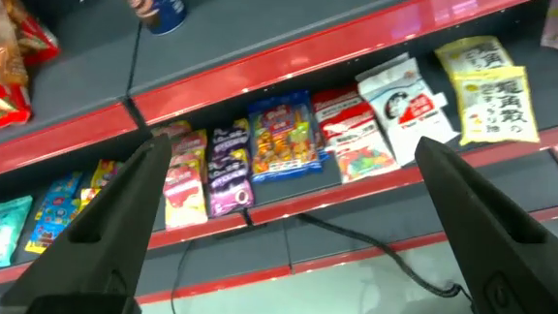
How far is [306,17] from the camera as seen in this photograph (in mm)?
374

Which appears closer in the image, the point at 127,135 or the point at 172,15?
the point at 172,15

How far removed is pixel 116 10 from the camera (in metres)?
0.548

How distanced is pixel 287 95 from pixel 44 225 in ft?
2.468

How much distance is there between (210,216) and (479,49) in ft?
2.433

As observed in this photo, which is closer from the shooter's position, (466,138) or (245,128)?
(466,138)

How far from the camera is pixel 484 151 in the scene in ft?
2.165

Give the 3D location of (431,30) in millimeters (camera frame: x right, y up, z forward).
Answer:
(169, 140, 360)

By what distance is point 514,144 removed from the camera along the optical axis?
652 mm

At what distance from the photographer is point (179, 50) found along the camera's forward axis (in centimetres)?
41.9

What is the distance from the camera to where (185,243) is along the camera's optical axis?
3.809ft

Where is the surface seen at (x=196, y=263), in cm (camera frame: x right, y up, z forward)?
(-29.3, -37.6, 112.0)

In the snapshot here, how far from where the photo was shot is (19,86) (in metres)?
0.469

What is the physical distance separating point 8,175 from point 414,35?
3.816ft

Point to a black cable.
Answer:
[392, 256]

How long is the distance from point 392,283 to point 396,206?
23.8 centimetres

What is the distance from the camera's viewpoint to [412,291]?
0.983 m

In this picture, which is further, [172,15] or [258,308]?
[258,308]
